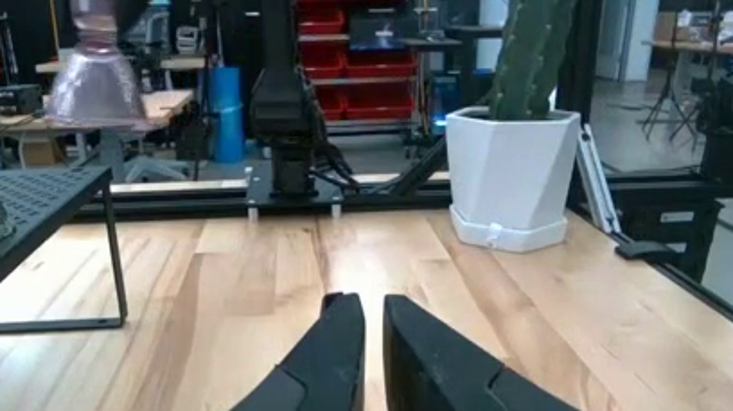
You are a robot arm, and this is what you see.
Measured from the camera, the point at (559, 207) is 64.8 centimeters away.
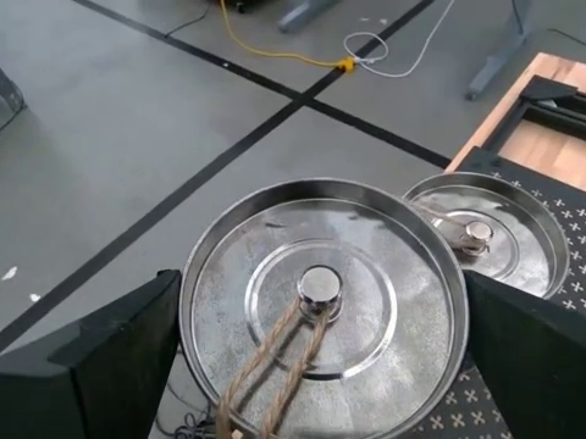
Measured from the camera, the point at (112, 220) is 157.6 centimeters away.
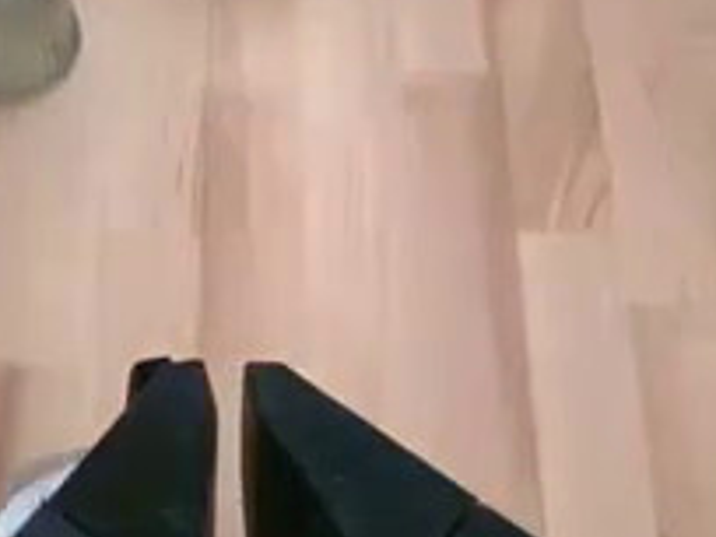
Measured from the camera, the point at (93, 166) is 49.4 centimeters away.
